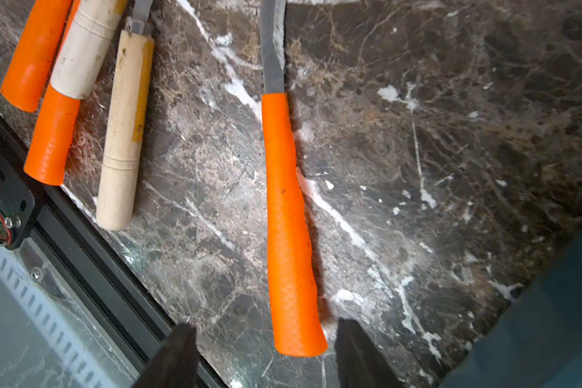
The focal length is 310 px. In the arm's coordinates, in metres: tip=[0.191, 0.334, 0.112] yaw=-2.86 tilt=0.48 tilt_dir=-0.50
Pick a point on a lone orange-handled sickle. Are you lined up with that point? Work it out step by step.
Lone orange-handled sickle: pixel (287, 221)
Spot straight below the gripper: (326, 226)
Offset right in the image ≈ -0.020 m
Offset up in the image ≈ 0.006 m
Image right, in the arm's axes = (cos(yaw), sin(yaw)) = (cos(-2.86), sin(-2.86)) = (-0.961, -0.278)
Image up, in the arm's axes = (-sin(yaw), cos(yaw)) = (0.278, -0.961)
Move = offset right * image right + offset up * image up = -0.020 * (-0.961, -0.278) + 0.006 * (0.278, -0.961) = (0.021, 0.000) m
New position = tip + move = (0.191, 0.334) + (0.021, 0.000) = (0.212, 0.334) m
Length of the move = sqrt(0.021^2 + 0.000^2) = 0.021 m
Lined up (within 0.02 m)? 0.021 >= 0.02, so no
